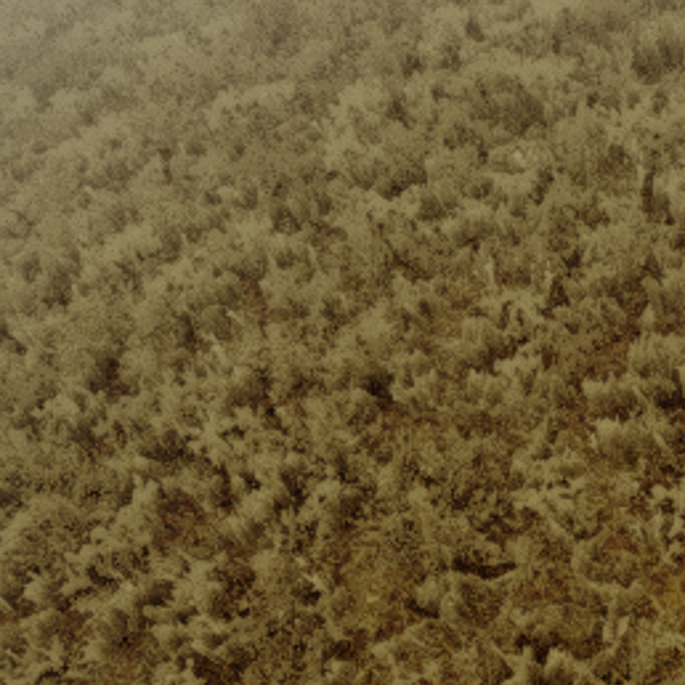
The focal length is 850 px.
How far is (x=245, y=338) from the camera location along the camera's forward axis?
21.8ft

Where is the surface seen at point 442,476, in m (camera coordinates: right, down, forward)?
(0.65, 0.82, 5.56)

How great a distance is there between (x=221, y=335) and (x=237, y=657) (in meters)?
2.70

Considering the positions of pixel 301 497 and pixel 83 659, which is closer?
pixel 83 659

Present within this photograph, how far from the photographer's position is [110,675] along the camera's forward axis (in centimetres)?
585

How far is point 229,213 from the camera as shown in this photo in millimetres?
8376

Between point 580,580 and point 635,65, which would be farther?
point 635,65

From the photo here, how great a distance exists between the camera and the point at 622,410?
563 centimetres

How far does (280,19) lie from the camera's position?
10006mm

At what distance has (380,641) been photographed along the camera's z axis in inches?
210

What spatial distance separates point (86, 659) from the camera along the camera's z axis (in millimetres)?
5649

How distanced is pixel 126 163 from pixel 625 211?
544cm

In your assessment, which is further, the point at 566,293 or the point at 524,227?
the point at 524,227

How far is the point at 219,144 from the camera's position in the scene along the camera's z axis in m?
8.75

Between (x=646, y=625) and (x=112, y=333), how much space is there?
4862 millimetres

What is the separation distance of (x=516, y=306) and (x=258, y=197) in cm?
302

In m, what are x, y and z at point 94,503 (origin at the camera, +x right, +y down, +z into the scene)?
(-1.71, 1.07, 6.26)

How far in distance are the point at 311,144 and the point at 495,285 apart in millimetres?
2706

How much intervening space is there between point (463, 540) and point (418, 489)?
0.45m

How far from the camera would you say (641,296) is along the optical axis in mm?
6115

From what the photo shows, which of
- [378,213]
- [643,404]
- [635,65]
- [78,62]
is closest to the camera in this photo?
[643,404]

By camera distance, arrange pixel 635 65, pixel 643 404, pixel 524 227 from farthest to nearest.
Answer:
pixel 635 65, pixel 524 227, pixel 643 404

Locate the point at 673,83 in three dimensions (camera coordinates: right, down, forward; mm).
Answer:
(2872, -2253, 6966)
